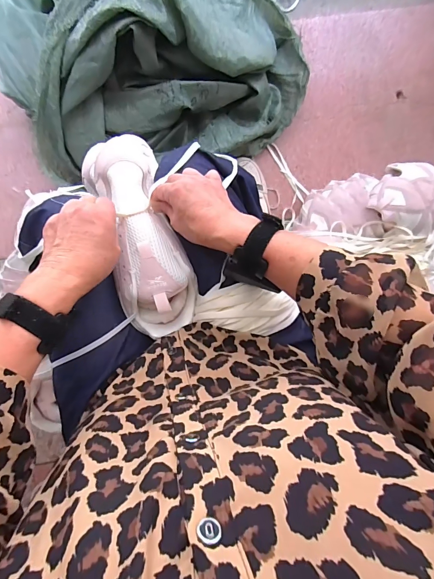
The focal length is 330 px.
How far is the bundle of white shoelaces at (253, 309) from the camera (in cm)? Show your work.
Edge pixels: (197, 296), (297, 317)
Actual span ≈ 12.6 cm
Span in pixels = sqrt((297 - 197)^2 + (317 - 296)^2) = 102 px
Depth = focal length * actual span / span in pixels = 330 * 12.6 / 102 = 40.8 cm
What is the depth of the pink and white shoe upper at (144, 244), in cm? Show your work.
Edge pixels: (107, 140), (171, 332)
Actual span ≈ 25.7 cm
Span in pixels = sqrt((171 - 107)^2 + (332 - 140)^2) = 202 px
Depth = focal length * actual span / span in pixels = 330 * 25.7 / 202 = 42.0 cm
